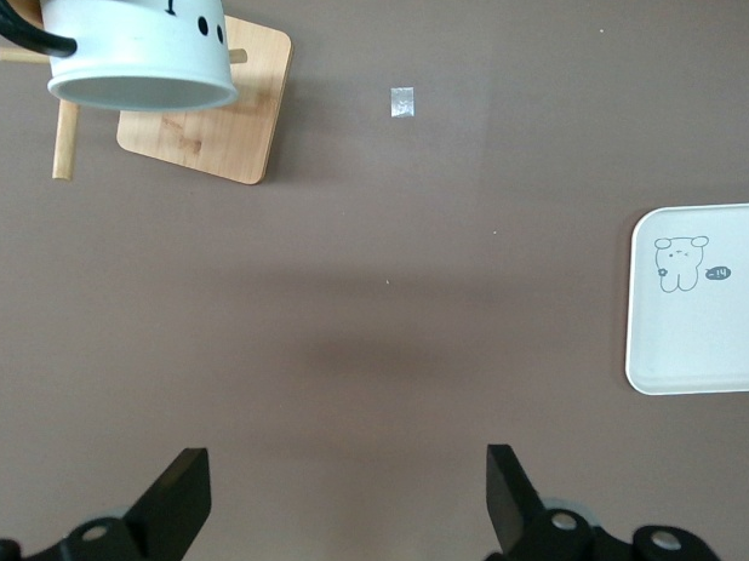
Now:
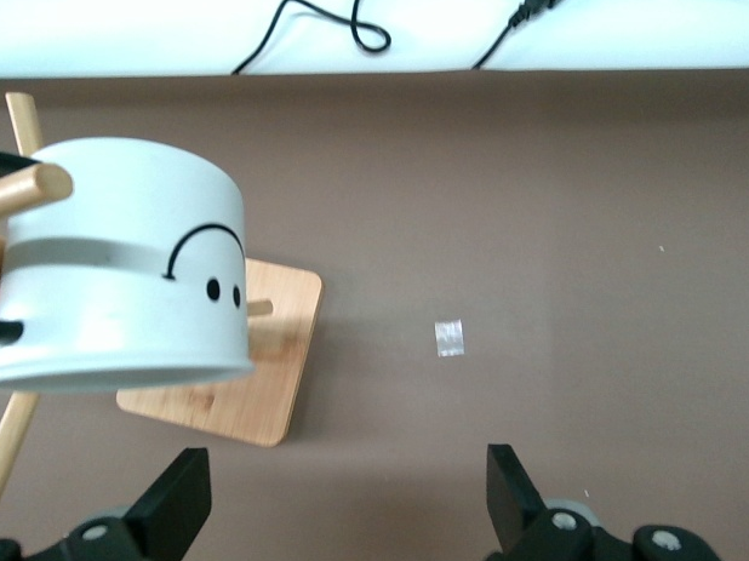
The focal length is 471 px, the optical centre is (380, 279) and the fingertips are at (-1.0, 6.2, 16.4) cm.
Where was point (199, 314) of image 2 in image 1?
[195, 43]
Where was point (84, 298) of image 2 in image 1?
[112, 22]
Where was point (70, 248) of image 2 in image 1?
out of view
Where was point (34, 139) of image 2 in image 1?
out of view
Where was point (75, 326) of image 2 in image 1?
[111, 44]
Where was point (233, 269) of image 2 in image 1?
[215, 12]
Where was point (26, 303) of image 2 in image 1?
[73, 25]
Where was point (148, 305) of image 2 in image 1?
[157, 32]
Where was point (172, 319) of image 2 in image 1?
[176, 44]
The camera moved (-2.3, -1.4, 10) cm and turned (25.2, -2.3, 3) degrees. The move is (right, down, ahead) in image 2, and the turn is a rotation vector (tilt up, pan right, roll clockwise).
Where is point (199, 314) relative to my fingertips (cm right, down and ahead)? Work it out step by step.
Same point in image 1: (195, 43)
Lens distortion: small, but the parallax is too slight for a reliable depth
Depth: about 16.4 cm
Right of the camera = (x - centre x) * depth / focal length = (199 - 380) * 16.4 / 471 = -6.3 cm
Down from the camera = (y - centre y) * depth / focal length = (314 - 279) * 16.4 / 471 = 1.2 cm
From the fingertips = (right, down, depth) - fingertips = (-6.3, 1.2, 16.4) - (-1.0, 6.2, 16.4) = (-5.3, -5.0, 0.0) cm
Is that point where the fingertips would close? no
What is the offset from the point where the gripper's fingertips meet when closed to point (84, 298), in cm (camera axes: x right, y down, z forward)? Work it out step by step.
Same point in image 1: (112, 22)
Lens distortion: small
Without the rotation = (112, 22) rotated by (-25.2, 2.3, -3) degrees = (159, 265)
Parallax in x = 159 - 84 = 75 px
Pixels from centre = 159 - 380 = -221 px
Depth = (focal length * move right - pixels from centre * move ahead) / parallax = (471 * (-2.3) - (-221) * 10) / 75 = (-1083.3 - (-2210)) / 75 = 1126.7 / 75 = 15.0 cm
Right of the camera = (x - centre x) * depth / focal length = (84 - 380) * 15.0 / 471 = -9.4 cm
Down from the camera = (y - centre y) * depth / focal length = (298 - 279) * 15.0 / 471 = 0.6 cm
From the fingertips = (right, down, depth) - fingertips = (-9.4, 0.6, 15.0) - (-1.0, 6.2, 16.4) = (-8.4, -5.6, -1.4) cm
Is that point where the fingertips would close? no
